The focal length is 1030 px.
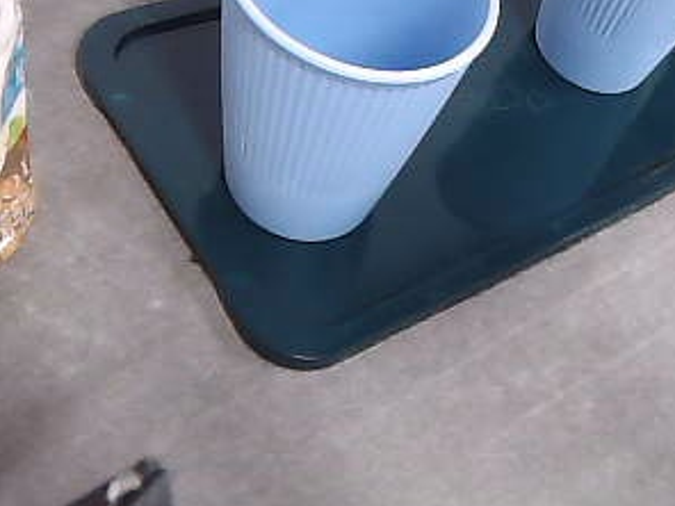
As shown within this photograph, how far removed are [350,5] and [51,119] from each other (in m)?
0.12

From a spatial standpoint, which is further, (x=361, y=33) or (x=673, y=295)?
(x=673, y=295)

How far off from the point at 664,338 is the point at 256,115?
0.611ft

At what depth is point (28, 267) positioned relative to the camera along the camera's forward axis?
0.36 metres

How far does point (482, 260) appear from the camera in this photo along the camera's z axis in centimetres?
39.2

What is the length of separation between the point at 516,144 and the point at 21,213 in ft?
0.63

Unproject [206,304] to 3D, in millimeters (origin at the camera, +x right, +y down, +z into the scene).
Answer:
(-44, 18, 367)

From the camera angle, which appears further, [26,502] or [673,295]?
[673,295]

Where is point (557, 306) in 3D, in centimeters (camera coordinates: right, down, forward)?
(8.5, 2.1, 39.4)

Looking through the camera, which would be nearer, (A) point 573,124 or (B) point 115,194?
(B) point 115,194

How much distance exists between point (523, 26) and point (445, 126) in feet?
0.25

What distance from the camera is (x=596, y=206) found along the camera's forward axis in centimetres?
41.7

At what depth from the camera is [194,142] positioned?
39.4 cm

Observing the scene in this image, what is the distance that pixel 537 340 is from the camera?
38.5cm

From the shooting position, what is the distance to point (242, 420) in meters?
0.35

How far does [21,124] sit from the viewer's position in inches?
12.57

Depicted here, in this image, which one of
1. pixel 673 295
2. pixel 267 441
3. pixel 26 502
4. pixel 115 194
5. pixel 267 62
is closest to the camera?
pixel 267 62

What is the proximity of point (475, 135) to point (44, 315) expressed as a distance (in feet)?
0.59

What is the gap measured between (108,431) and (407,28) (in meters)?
0.16

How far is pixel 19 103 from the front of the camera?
31.0 centimetres

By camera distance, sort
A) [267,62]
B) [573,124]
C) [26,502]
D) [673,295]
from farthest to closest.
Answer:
[573,124]
[673,295]
[26,502]
[267,62]

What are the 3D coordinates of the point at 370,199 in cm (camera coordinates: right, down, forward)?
(1.2, -1.9, 36.4)

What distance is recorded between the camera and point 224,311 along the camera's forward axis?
0.37 metres
